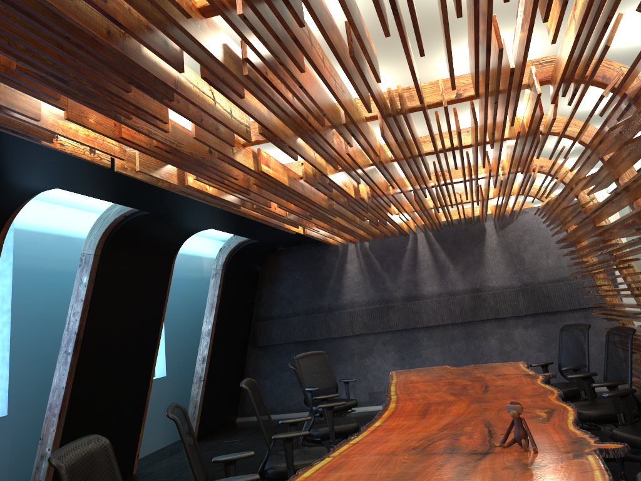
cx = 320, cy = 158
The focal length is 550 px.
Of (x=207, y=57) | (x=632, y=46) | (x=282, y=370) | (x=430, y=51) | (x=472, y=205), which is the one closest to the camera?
(x=207, y=57)

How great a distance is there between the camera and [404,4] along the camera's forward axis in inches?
142

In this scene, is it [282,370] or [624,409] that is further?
[282,370]

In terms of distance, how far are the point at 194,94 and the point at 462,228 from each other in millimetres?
7755

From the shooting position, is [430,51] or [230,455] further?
[430,51]

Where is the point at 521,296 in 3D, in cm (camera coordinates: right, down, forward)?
(345, 237, 942)

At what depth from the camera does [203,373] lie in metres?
8.93

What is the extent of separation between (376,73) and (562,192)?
13.7ft

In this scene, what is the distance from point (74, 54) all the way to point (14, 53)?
0.25 meters

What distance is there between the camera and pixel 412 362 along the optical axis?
380 inches

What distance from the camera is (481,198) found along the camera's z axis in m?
7.67

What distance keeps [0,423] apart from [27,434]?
1.42ft

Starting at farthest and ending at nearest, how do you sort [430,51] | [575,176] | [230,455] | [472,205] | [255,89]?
1. [472,205]
2. [575,176]
3. [430,51]
4. [230,455]
5. [255,89]

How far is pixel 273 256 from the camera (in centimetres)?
1081

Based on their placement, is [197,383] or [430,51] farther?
[197,383]

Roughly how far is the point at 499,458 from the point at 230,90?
8.19 ft

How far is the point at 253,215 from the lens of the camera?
658 cm

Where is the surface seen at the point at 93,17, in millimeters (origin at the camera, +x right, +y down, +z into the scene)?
(-967, -597, 2339)

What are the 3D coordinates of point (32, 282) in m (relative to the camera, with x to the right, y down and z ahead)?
(-3.56, 1.54, 6.78)

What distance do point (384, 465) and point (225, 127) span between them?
91.7 inches

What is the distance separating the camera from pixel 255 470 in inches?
261

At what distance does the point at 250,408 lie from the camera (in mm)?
10224

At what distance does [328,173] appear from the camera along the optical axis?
5173 millimetres
